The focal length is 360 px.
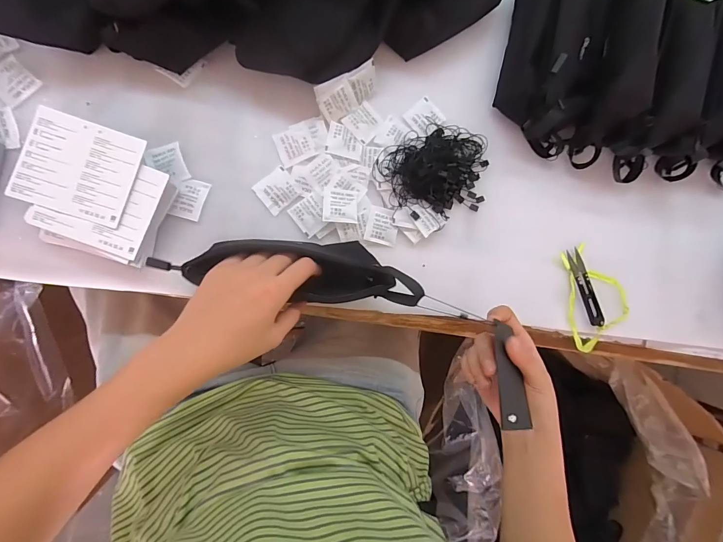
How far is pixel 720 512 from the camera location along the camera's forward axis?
70.3cm

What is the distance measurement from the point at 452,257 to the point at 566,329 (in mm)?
178

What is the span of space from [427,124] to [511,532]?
443mm

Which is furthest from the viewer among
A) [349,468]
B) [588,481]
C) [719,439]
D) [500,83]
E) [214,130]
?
[588,481]

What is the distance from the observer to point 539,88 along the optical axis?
0.395 metres

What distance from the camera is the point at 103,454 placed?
10.19 inches

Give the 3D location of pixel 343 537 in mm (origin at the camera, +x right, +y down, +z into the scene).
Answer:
(-13, 196, 262)

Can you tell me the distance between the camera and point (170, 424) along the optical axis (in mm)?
407

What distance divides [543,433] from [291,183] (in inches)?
14.23

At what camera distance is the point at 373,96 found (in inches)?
16.64

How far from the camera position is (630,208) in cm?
47.5

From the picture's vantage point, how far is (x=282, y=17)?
340 millimetres

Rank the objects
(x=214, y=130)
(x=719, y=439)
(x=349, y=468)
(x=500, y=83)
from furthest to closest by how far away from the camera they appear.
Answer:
(x=719, y=439)
(x=500, y=83)
(x=214, y=130)
(x=349, y=468)

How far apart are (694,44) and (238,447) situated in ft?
2.156

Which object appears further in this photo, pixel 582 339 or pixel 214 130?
pixel 582 339

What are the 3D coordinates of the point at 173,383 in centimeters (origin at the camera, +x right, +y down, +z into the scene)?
(-13.8, 8.2, 25.9)

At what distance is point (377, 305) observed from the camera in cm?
42.3

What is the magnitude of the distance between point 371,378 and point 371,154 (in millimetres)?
285

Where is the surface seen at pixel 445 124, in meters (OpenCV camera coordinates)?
(0.102, -0.180, 0.439)

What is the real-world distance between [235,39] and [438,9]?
9.07 inches

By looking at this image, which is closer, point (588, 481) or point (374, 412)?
point (374, 412)

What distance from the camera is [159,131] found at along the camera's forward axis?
0.379 meters

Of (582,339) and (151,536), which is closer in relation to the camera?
(151,536)
